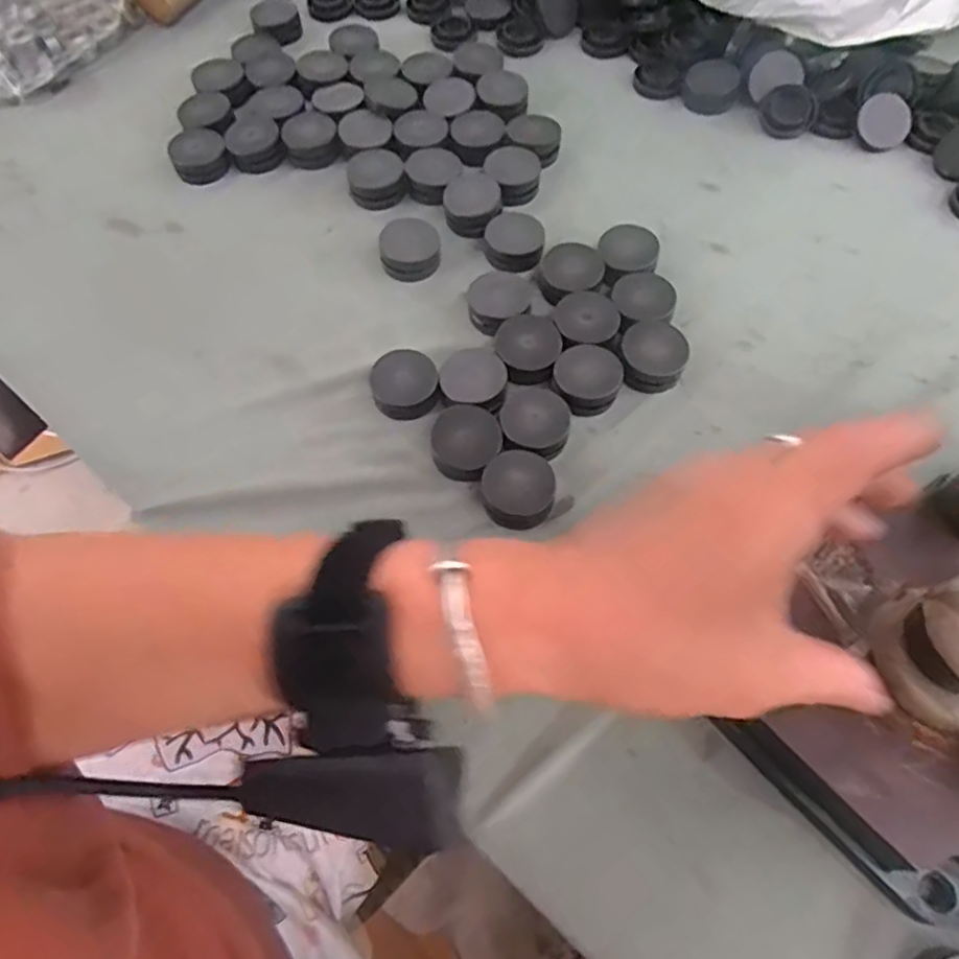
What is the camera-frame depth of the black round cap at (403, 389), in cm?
32.9
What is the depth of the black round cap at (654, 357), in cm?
33.3
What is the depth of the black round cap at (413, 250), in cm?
37.1
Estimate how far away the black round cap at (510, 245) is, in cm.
36.7
